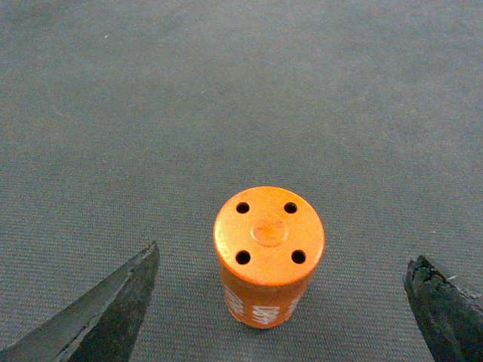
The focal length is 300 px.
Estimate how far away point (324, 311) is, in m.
0.18
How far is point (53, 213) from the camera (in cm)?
21.9
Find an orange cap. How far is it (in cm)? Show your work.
Position in the image: (269, 239)
Endpoints: (220, 265), (323, 245)
Apparent span = √((323 - 220)² + (265 - 245)²) = 105 px
Physical span ≈ 4.0 cm
Distance from the camera = focal length × physical span / apparent span = 300 × 4.0 / 105 = 11.4 cm
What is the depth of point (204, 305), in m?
0.18
